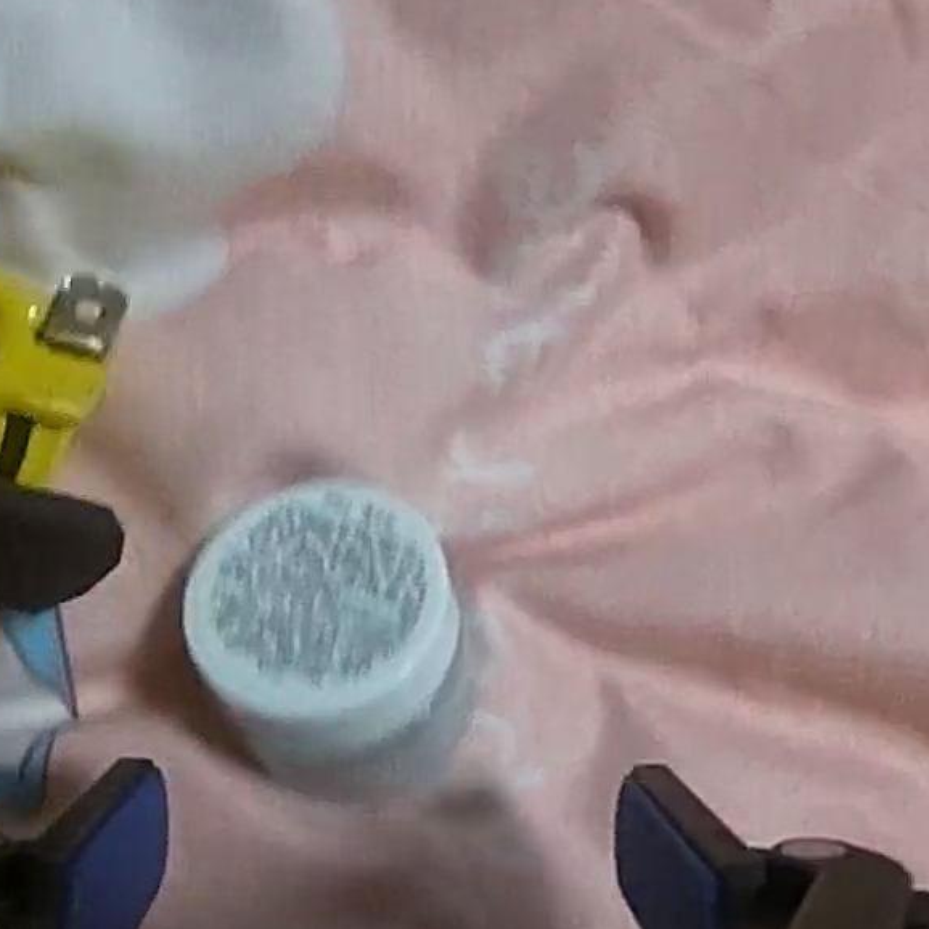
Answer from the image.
<question>Find a pink sheet. Give the pixel, then the depth in inches.</question>
<answer>899,145, 8.1 in</answer>
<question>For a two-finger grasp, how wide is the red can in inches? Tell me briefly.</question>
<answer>I don't see a red can.</answer>
<question>Any idea how wide the jar is in inches? Use a full sentence.</question>
<answer>Side to side, the width of the jar is about 1.7 in.</answer>
